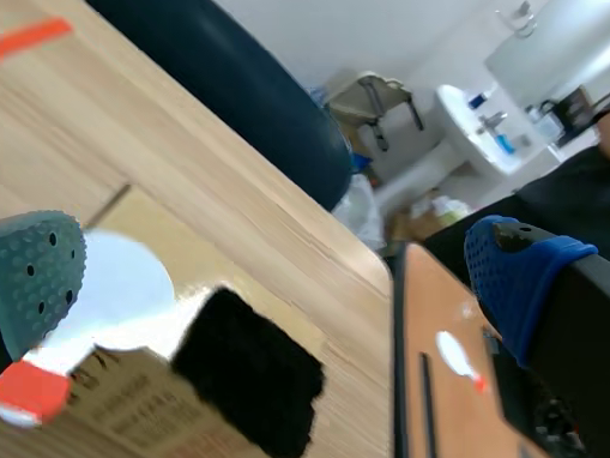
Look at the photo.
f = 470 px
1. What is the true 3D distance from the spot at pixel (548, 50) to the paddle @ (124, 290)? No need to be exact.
110 in
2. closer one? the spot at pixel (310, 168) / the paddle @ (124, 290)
the paddle @ (124, 290)
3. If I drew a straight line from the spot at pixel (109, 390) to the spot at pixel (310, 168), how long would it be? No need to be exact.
18 in
